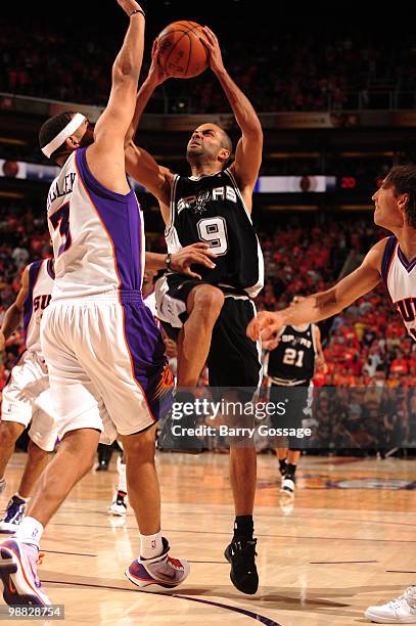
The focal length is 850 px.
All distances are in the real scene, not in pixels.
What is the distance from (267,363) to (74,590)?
7.00 meters

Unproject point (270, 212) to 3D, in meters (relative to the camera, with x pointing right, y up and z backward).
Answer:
(2.10, 3.39, -28.53)

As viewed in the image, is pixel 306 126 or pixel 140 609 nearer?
pixel 140 609

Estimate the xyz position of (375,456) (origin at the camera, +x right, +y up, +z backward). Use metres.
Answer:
(2.80, -2.40, -14.14)

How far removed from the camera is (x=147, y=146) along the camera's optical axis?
2634cm

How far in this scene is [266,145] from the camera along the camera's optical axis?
86.7 ft

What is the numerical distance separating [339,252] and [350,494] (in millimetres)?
14499

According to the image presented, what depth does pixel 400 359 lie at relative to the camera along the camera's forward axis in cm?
1468

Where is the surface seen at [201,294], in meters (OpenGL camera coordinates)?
(-0.03, 0.10, -4.58)

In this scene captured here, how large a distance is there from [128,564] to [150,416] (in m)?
1.65

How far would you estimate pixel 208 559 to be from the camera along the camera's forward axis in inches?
217

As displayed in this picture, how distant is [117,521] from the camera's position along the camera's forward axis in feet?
23.6

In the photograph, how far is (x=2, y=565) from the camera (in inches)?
130

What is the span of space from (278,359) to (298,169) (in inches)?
662

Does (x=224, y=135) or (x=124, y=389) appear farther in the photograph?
(x=224, y=135)

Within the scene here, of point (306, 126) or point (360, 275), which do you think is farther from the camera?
point (306, 126)

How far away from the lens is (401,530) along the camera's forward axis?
6.88 metres

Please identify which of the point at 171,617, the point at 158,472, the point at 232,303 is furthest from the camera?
the point at 158,472

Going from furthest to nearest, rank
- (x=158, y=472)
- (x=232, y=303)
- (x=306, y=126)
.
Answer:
(x=306, y=126), (x=158, y=472), (x=232, y=303)

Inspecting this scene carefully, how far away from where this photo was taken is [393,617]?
3.93 metres

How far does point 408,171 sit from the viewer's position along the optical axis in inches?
172

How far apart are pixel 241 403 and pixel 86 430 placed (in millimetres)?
1222

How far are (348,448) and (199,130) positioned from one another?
9.84 meters
